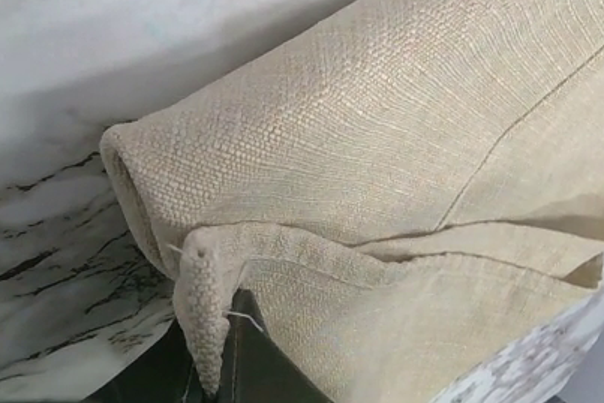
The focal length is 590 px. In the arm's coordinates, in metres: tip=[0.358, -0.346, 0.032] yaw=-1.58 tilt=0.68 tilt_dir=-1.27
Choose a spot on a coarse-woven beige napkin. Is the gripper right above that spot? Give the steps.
Coarse-woven beige napkin: at (414, 174)
Spot straight below the gripper: (197, 274)
Error right in the picture ≈ 0.074 m
Error up in the picture ≈ 0.007 m
Picture right, in the arm's axes = (cos(yaw), sin(yaw)) = (cos(-1.58), sin(-1.58)) = (-0.009, -1.000)
Picture up, in the arm's axes = (-sin(yaw), cos(yaw)) = (1.000, -0.009)
Move = error right * picture right + error up * picture up = 0.074 * (-0.009, -1.000) + 0.007 * (1.000, -0.009) = (0.006, -0.074) m
Goal = tip + move = (0.358, -0.346) + (0.006, -0.074) = (0.364, -0.420) m
Length of the move = sqrt(0.006^2 + (-0.074)^2) = 0.074 m
Lined up (within 0.02 m)? 0.074 >= 0.02, so no
